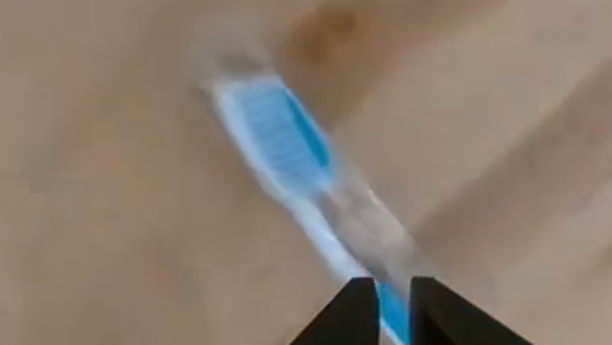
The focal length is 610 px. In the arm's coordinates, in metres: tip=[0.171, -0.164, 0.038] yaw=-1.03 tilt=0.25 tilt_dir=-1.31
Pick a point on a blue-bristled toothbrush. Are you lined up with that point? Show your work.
Blue-bristled toothbrush: pixel (360, 240)
Going straight down, the gripper lands at: (331, 194)
Error right in the picture ≈ 0.007 m
Error up in the picture ≈ -0.014 m
Picture right, in the arm's axes = (cos(yaw), sin(yaw)) = (cos(-1.03), sin(-1.03)) = (0.515, -0.857)
Picture up, in the arm's axes = (-sin(yaw), cos(yaw)) = (0.857, 0.515)
Move = error right · picture right + error up · picture up = 0.007 · (0.515, -0.857) + (-0.014) · (0.857, 0.515) = (-0.008, -0.013) m
Target = tip + move = (0.171, -0.164) + (-0.008, -0.013) = (0.163, -0.177) m
Length of the move = √((-0.008)² + (-0.013)²) = 0.015 m
Lined up (within 0.02 m)? 0.015 < 0.02, so yes
